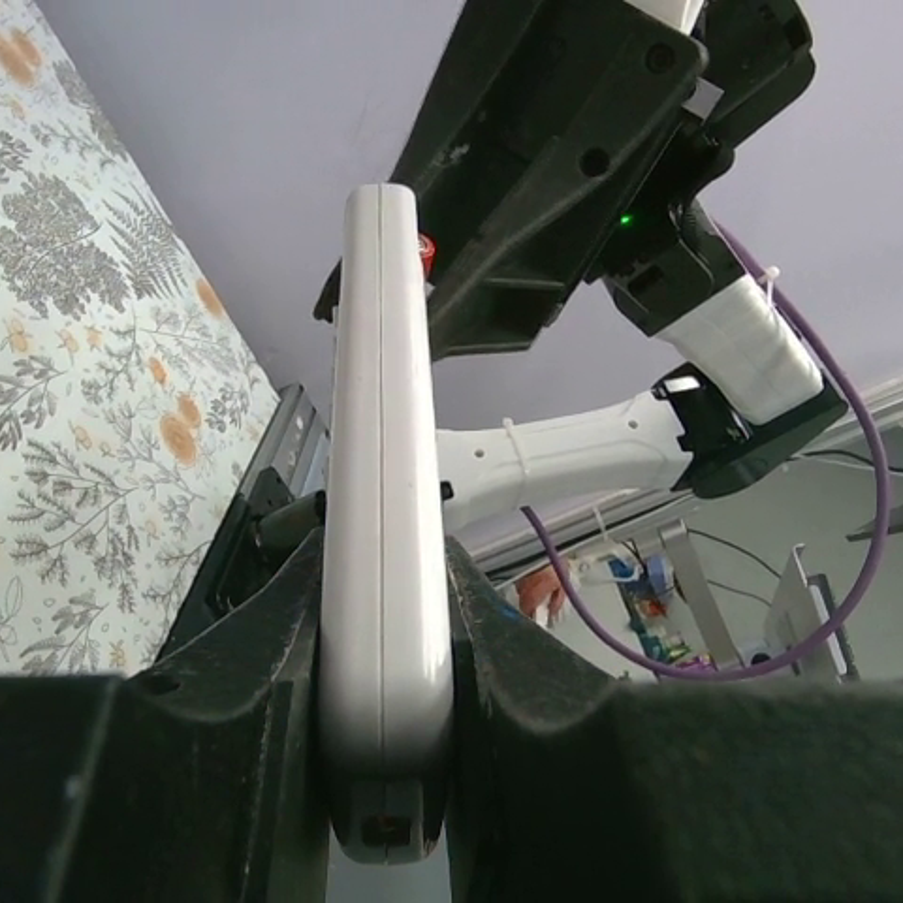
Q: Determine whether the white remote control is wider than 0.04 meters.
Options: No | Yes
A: No
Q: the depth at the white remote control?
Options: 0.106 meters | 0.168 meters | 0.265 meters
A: 0.106 meters
